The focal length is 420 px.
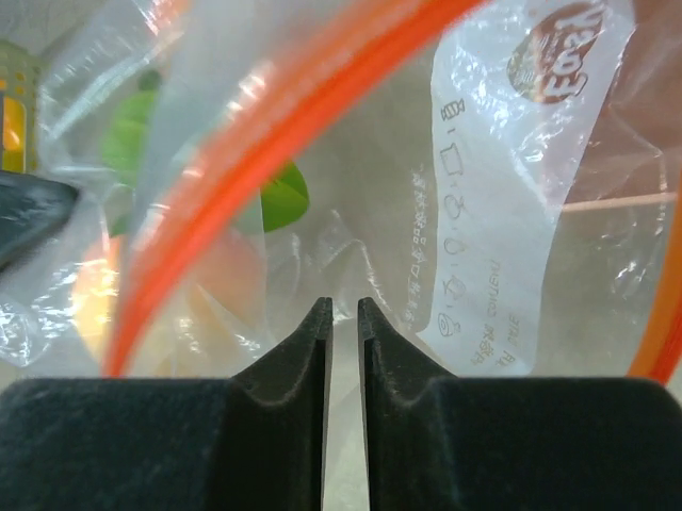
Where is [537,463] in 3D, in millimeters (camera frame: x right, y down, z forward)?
(14, 15, 31)

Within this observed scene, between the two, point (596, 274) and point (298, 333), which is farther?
point (596, 274)

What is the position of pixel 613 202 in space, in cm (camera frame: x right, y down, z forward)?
(11.2, -2.5, 17.5)

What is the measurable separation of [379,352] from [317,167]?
0.634ft

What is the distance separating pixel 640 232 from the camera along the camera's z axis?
170 mm

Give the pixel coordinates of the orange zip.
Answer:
(288, 118)

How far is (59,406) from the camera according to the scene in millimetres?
33

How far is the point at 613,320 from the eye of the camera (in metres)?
0.175

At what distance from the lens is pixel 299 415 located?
6.2 cm

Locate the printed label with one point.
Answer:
(502, 214)

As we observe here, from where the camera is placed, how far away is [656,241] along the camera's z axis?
0.167 meters

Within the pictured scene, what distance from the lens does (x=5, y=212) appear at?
16.6 cm

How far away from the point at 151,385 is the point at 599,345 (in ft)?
0.625

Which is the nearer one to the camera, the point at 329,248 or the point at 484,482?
the point at 484,482

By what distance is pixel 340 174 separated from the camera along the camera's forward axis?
0.844 ft

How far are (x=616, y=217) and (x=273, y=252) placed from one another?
0.196m

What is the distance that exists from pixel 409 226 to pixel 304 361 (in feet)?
0.500

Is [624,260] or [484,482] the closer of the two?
[484,482]

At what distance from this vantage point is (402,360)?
0.294ft
